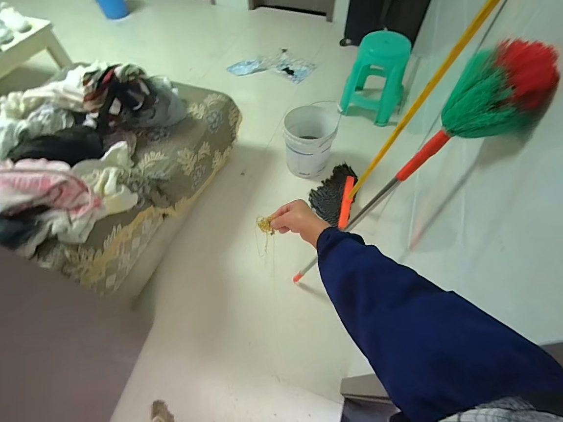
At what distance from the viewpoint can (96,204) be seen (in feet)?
2.926

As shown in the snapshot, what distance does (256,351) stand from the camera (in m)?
1.205

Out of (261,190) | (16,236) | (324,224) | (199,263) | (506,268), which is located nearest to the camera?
(506,268)

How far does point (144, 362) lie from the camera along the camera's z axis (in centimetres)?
116.4

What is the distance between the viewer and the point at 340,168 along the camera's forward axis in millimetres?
1688

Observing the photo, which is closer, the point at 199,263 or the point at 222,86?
the point at 199,263

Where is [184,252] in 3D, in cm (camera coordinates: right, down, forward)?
(-47.4, 20.3, 135.9)

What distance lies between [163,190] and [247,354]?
2.621 ft

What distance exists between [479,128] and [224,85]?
83.07 inches

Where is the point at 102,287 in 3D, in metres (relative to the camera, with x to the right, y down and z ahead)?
(-0.635, 0.272, 0.984)

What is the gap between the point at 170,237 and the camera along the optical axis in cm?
134.3

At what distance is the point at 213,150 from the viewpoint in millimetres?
1476

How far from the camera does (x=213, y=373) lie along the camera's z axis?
118.1cm

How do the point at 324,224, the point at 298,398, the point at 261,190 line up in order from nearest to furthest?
the point at 324,224
the point at 298,398
the point at 261,190

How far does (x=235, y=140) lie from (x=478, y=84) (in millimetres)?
1507

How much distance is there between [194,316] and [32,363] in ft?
1.987

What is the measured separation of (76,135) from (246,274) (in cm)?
94.7

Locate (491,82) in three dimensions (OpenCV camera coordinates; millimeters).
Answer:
(295, -180, 389)

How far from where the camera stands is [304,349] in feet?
3.883

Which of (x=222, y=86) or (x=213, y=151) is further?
(x=222, y=86)

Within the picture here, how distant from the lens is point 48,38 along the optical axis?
2.028m

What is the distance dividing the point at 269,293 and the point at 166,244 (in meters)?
0.546

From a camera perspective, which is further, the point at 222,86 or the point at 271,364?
the point at 222,86
